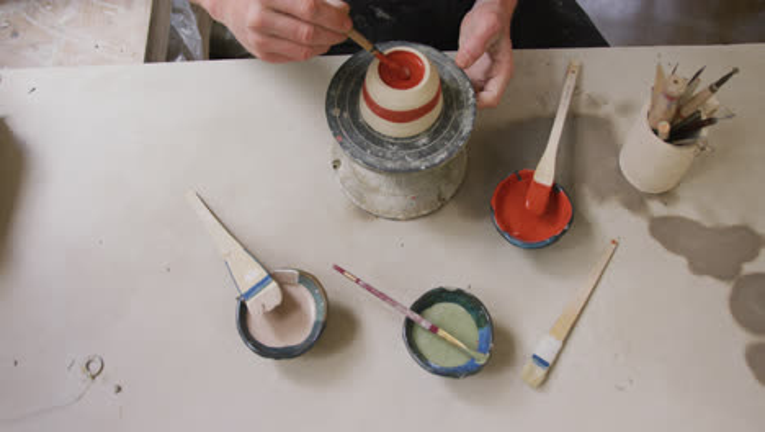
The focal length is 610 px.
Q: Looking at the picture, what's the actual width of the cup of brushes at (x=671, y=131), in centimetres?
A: 8.1 cm
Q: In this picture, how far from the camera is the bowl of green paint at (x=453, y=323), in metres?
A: 0.694 m
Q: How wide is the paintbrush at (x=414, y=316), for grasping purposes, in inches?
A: 0.4 in
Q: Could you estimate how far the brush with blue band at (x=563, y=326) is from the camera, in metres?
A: 0.690 m
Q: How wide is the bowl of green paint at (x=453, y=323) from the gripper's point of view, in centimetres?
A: 10.1 cm
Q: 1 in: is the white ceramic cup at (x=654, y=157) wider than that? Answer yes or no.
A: yes
